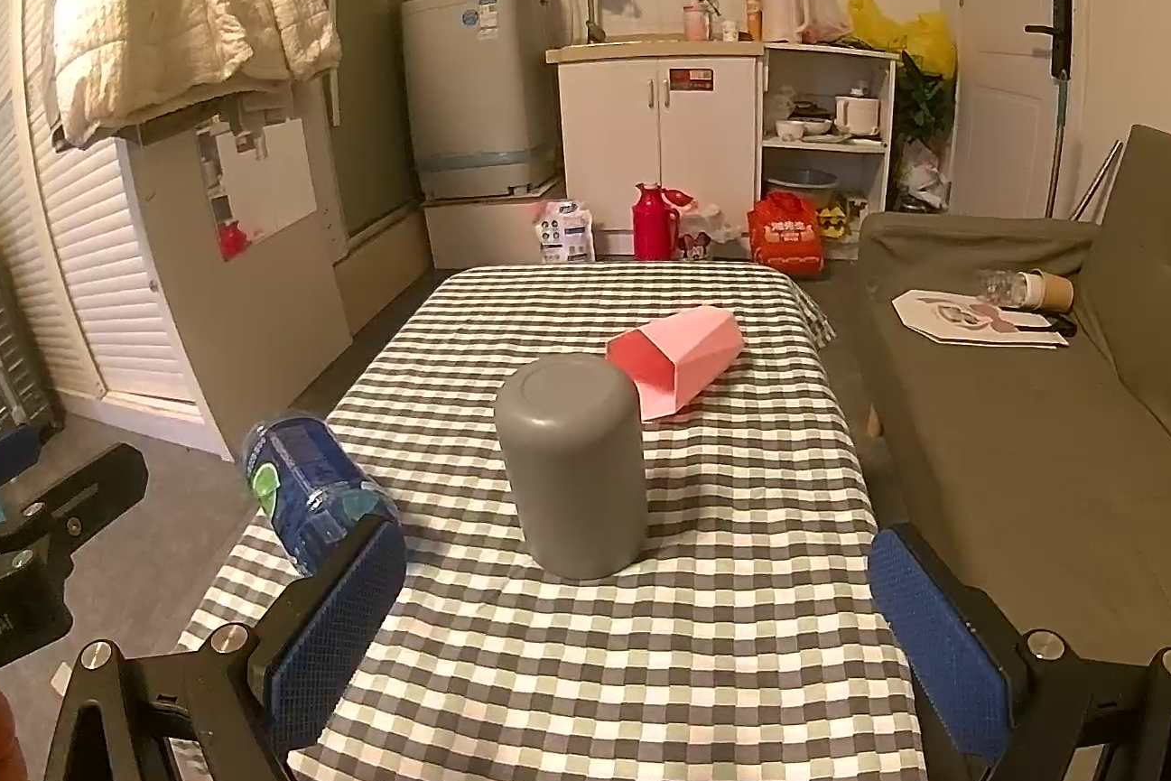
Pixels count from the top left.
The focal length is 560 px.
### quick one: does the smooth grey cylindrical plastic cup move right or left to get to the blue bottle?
Left

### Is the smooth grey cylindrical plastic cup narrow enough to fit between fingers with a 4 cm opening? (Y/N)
N

